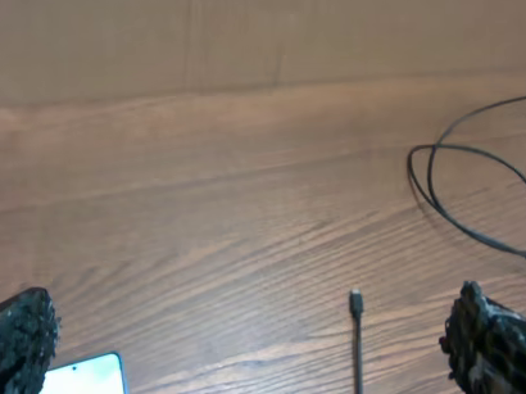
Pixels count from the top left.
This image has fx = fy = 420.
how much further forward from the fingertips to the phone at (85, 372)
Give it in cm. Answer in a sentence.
The axial distance from the jaws to the phone at (85, 372) is 16.5 centimeters.
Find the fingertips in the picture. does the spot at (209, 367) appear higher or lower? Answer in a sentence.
In the picture, the spot at (209, 367) appears lower than the fingertips.
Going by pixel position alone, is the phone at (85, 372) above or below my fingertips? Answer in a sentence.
The phone at (85, 372) appears below the fingertips in the image.
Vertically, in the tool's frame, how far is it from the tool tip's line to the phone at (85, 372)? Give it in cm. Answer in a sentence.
The end-effector-frame vertical offset from the gripper line to the phone at (85, 372) comes out to 23.9 centimeters down.
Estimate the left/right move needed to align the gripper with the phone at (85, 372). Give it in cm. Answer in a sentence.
The arm's lateral step to align the jaws with the phone at (85, 372) is 14.6 centimeters left.
